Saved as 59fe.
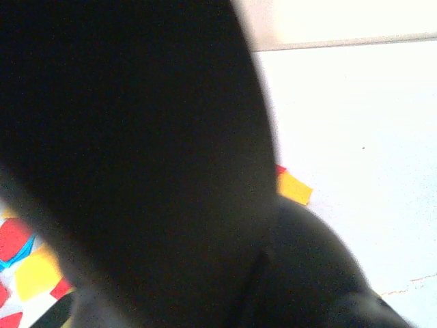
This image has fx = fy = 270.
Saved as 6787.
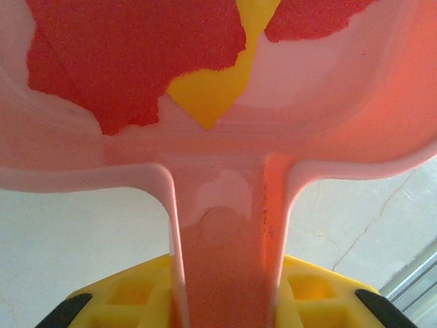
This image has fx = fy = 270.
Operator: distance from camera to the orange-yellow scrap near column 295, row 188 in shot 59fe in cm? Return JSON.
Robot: {"result_cm": 32.3}
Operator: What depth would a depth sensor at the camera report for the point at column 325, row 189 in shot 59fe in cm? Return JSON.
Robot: {"result_cm": 31.9}
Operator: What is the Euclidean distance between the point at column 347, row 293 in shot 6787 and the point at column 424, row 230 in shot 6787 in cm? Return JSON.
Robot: {"result_cm": 16.4}
